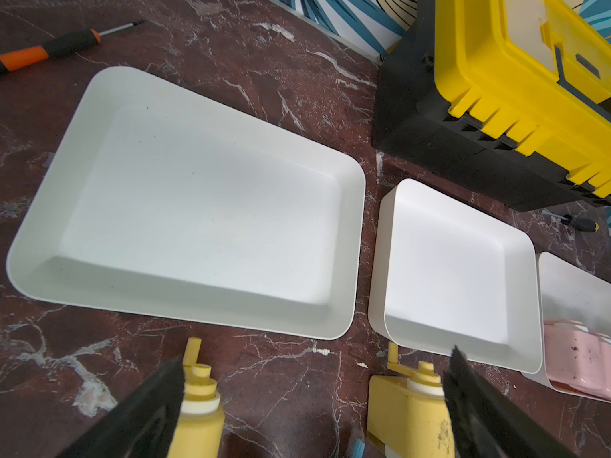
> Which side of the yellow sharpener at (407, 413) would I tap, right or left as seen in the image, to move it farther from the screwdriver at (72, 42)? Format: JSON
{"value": "left"}
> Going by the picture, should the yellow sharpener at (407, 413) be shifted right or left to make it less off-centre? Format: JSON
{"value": "left"}
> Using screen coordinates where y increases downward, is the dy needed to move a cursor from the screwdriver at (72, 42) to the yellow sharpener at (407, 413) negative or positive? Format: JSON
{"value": "positive"}
